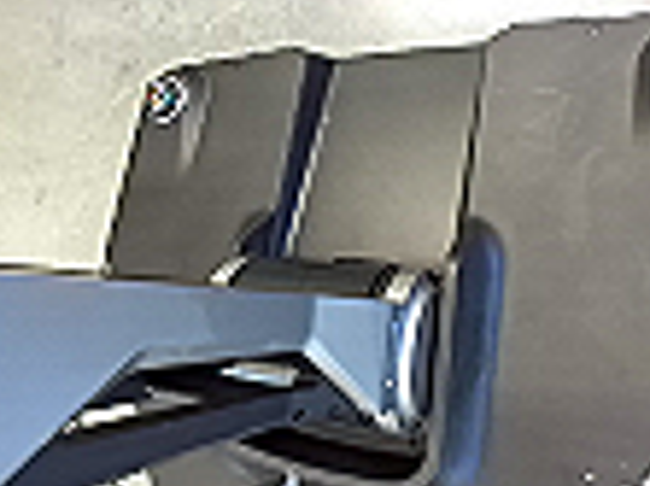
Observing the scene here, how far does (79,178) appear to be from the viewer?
1092mm

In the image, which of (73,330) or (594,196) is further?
(594,196)

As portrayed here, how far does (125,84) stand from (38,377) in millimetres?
1000

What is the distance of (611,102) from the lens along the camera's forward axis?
400mm

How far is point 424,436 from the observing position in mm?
417

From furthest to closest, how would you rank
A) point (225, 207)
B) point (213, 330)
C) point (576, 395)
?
point (225, 207) > point (576, 395) > point (213, 330)

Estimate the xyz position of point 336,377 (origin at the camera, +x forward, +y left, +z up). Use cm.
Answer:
(30.9, -0.7, -7.9)

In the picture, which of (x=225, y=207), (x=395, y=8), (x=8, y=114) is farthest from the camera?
(x=8, y=114)

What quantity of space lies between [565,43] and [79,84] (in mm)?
999

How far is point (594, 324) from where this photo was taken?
36.7cm

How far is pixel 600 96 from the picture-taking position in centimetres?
40.5

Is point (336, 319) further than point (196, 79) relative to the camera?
No

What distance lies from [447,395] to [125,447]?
0.24 meters

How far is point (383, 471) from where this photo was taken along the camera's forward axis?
0.40 m

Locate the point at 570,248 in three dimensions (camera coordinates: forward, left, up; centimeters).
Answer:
(38.7, -18.8, -0.4)

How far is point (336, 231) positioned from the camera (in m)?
0.53

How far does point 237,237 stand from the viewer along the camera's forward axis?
0.55m

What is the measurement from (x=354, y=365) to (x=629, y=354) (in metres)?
0.20

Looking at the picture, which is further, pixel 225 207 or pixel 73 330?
pixel 225 207

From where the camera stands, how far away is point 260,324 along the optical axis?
247mm

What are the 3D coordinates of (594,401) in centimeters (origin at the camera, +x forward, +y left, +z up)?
(35.3, -19.0, -11.2)

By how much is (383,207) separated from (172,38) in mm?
705

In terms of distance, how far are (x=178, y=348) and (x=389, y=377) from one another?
0.568ft
